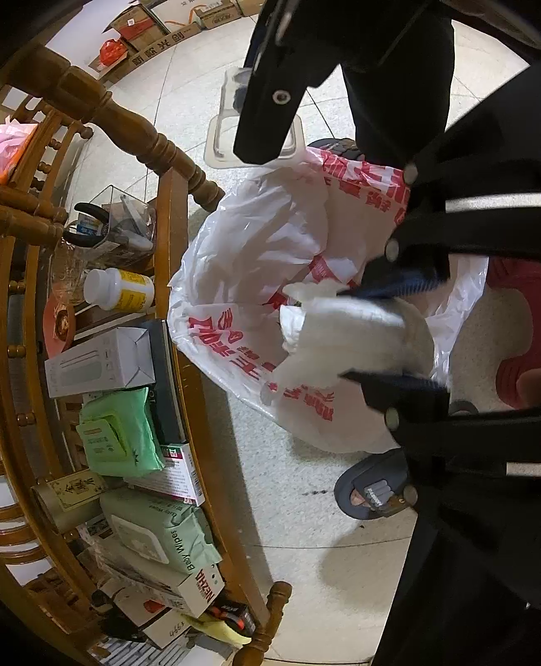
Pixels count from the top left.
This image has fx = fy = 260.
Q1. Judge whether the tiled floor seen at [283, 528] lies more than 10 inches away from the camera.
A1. Yes.

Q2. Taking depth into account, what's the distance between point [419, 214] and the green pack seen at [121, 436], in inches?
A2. 12.8 inches.

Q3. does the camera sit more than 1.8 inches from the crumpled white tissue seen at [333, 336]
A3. Yes.

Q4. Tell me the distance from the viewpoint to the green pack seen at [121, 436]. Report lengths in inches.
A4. 9.4 inches.

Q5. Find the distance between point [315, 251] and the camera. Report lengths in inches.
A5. 12.8 inches.

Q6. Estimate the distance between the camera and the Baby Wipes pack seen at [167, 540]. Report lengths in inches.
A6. 8.1 inches.

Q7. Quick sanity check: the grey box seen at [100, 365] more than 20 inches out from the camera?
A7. No.

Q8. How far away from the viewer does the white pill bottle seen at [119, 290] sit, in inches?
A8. 9.3 inches.

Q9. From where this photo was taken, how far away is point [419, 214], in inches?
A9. 2.5 inches.

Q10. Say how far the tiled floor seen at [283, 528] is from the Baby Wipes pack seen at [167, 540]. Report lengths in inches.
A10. 11.7 inches.

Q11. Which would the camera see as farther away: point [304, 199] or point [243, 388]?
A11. Point [304, 199].

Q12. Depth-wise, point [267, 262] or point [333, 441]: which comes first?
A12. Point [333, 441].

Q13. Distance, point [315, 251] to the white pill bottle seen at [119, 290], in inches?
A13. 9.8 inches.

